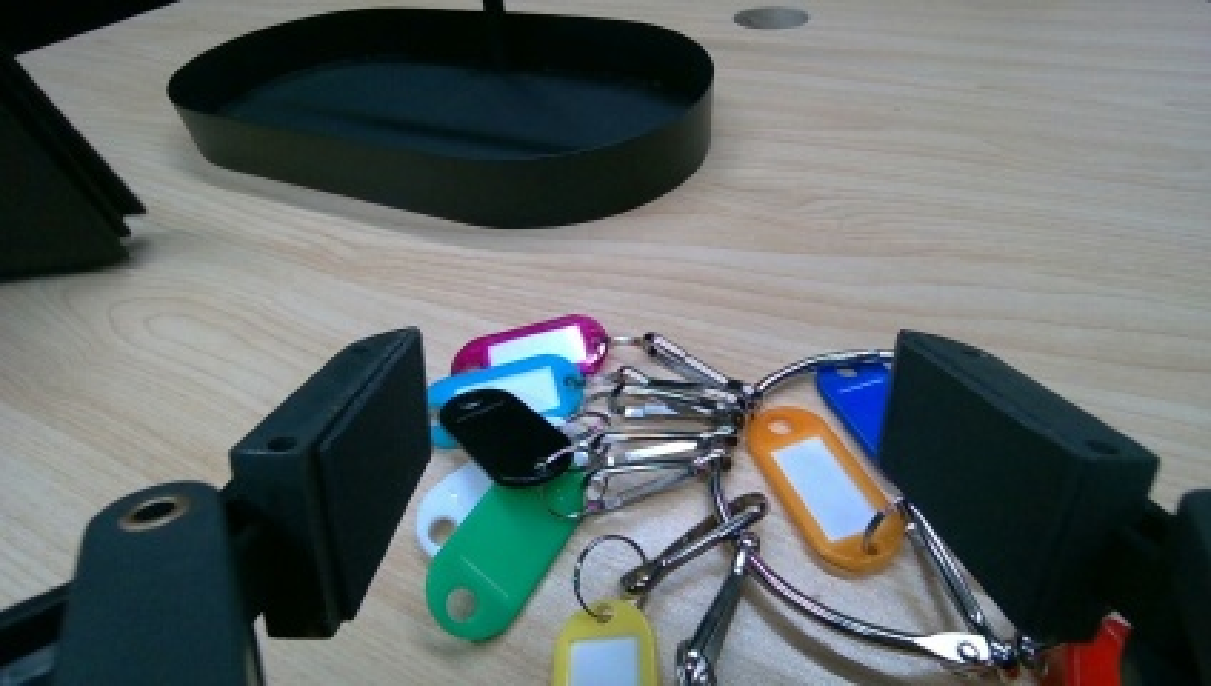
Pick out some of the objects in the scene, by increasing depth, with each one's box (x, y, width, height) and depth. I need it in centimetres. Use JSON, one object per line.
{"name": "metal key ring", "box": [708, 474, 312, 201], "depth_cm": 11.2}
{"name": "silver metal clasp", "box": [674, 529, 86, 157], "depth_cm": 11.5}
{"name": "yellow key tag", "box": [551, 600, 109, 86], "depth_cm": 12.5}
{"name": "green key tag", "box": [426, 472, 157, 168], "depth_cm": 13.2}
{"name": "silver metal clasp", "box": [620, 492, 148, 105], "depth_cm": 14.0}
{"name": "yellow key tag", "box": [748, 406, 157, 166], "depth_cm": 14.5}
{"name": "white key tag", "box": [417, 460, 74, 97], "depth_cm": 15.0}
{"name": "black key fob", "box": [437, 389, 137, 97], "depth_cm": 15.4}
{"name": "silver metal clasp", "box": [580, 449, 151, 65], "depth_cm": 15.6}
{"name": "dark blue key tag", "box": [817, 363, 74, 100], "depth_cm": 16.7}
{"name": "light blue key tag", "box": [428, 354, 155, 95], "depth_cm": 17.4}
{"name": "metal key ring", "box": [751, 349, 143, 57], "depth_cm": 17.5}
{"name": "red key tag", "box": [451, 314, 157, 60], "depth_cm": 18.7}
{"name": "black oval tray", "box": [169, 9, 545, 217], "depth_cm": 32.6}

